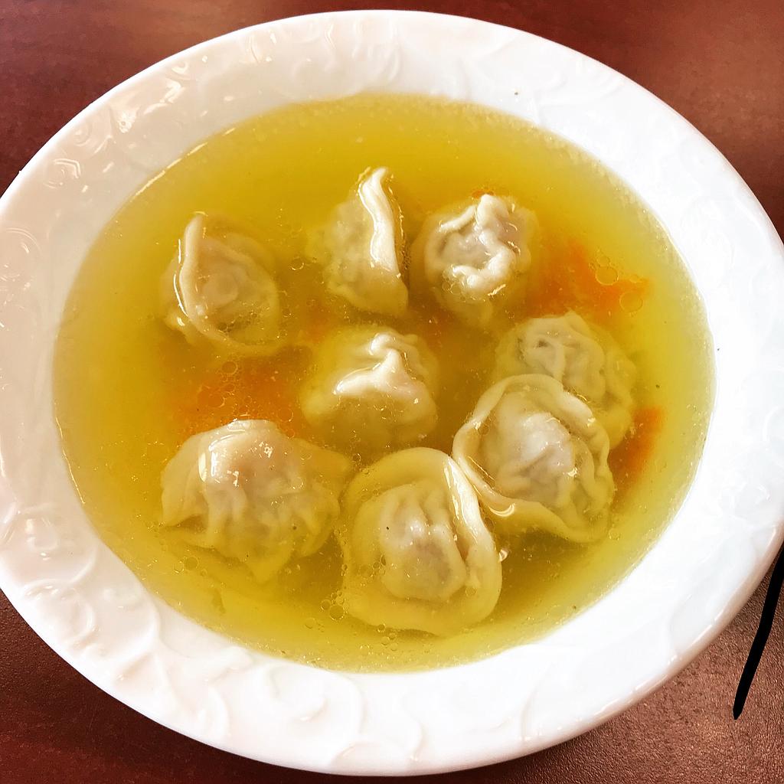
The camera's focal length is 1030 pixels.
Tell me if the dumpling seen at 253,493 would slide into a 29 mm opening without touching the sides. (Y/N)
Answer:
N.
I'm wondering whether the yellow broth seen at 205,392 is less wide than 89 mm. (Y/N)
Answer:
N.
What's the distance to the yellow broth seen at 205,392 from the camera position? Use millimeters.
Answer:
Around 266 mm.
